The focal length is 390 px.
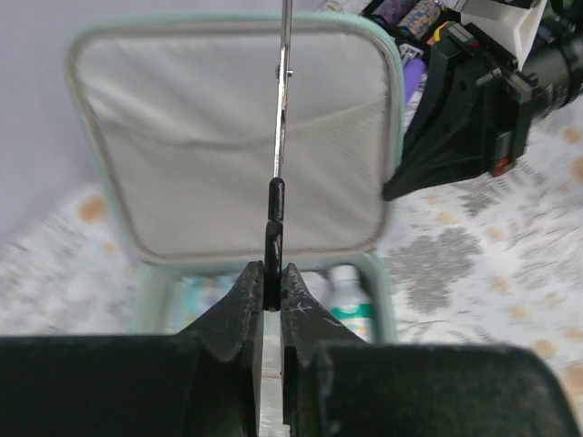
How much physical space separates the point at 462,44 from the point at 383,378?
0.888 ft

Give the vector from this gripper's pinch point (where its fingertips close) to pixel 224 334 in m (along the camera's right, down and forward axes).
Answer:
(-0.006, 0.004, -0.069)

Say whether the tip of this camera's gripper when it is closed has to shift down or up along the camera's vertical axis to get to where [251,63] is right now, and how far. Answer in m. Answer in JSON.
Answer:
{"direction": "up", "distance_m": 0.118}

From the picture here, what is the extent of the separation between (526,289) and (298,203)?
0.980 ft

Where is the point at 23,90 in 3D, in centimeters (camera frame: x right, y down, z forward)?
(-29.2, -14.0, 41.3)

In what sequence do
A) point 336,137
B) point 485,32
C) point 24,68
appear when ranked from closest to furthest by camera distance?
point 485,32 → point 336,137 → point 24,68

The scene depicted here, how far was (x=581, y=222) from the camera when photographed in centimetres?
47.5

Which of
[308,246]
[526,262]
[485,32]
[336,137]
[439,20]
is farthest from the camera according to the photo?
[439,20]

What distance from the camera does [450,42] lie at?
260mm

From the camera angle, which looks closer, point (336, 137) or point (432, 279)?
point (336, 137)

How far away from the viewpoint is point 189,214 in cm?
34.8

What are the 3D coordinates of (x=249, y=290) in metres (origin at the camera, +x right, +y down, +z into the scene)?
(-0.012, 0.020, 0.110)

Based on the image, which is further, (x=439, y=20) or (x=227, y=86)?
(x=439, y=20)

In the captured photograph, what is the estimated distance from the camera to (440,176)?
1.017 ft

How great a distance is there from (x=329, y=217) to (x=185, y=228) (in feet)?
0.436

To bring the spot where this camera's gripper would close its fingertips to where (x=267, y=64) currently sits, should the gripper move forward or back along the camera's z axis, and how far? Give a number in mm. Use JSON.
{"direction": "forward", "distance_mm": 98}

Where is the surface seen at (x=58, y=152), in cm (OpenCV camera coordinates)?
(-30.2, -8.6, 49.4)

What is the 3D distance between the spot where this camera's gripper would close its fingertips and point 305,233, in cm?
21.3

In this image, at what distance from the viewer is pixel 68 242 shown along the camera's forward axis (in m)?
0.513

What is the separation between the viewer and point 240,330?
82 millimetres

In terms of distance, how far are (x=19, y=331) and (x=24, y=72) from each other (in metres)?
0.308

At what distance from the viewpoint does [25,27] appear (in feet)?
1.235

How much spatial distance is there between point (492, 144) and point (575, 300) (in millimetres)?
279

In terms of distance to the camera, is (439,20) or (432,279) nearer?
(432,279)

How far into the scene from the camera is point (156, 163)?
30.5 centimetres

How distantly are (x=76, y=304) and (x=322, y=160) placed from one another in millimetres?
376

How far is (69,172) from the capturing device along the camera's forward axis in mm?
525
